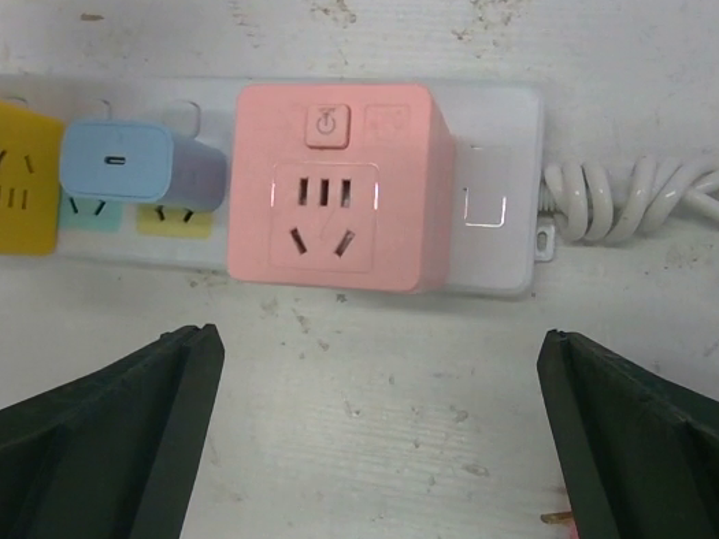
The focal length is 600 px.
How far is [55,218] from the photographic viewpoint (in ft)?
0.849

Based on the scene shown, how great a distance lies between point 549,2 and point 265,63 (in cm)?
12.7

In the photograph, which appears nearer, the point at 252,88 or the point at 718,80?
the point at 252,88

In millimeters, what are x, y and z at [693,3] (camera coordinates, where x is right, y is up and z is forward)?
(133, 106, 227)

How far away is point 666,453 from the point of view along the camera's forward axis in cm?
8.3

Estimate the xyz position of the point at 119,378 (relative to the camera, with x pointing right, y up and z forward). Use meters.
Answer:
(-0.042, -0.019, 0.107)

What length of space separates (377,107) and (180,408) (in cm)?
9.5

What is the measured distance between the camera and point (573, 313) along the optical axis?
238 mm

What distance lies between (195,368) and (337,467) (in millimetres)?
143

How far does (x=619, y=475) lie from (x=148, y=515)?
8.5cm

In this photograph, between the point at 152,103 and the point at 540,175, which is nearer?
the point at 540,175

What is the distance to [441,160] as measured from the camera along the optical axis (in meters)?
0.187

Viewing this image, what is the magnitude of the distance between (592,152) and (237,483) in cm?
21.2

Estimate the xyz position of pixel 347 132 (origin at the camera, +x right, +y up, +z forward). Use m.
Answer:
(-0.003, 0.039, 0.168)

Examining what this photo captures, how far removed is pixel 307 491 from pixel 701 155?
21.7cm

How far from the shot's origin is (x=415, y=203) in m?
0.164

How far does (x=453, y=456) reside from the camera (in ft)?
0.817

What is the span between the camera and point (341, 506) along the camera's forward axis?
261 mm

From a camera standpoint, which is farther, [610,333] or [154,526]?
[610,333]

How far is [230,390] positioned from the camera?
27.4 cm

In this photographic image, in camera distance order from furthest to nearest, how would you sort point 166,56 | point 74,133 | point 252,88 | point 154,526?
point 166,56 > point 74,133 > point 252,88 > point 154,526

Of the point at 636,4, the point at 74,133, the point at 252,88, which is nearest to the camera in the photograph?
the point at 252,88

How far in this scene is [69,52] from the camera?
297 millimetres
